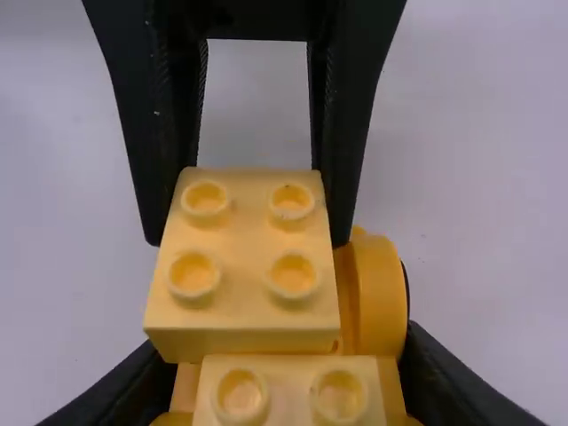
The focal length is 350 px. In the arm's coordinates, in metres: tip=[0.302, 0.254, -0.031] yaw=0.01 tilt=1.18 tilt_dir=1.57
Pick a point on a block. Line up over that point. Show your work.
Block: pixel (243, 284)
Going straight down, the gripper lands at: (287, 344)
Offset right in the picture ~ -0.009 m
Offset up in the picture ~ -0.005 m, after correcting for the viewing angle (in raw pixels, the point is above the landing spot)
Picture right, in the arm's axes = (cos(yaw), sin(yaw)) = (cos(0.01), sin(0.01)) = (1.000, 0.010)
Picture up, in the arm's axes = (-sin(yaw), cos(yaw)) = (-0.010, 1.000)
Move = offset right * picture right + offset up * picture up = -0.009 * (1.000, 0.010) + (-0.005) * (-0.010, 1.000) = (-0.009, -0.005) m
New position = tip + move = (0.302, 0.254) + (-0.009, -0.005) = (0.293, 0.249) m
Length of the move = sqrt((-0.009)**2 + (-0.005)**2) = 0.010 m
Lined up to begin with (within 0.02 m)? 0.010 < 0.02, so yes
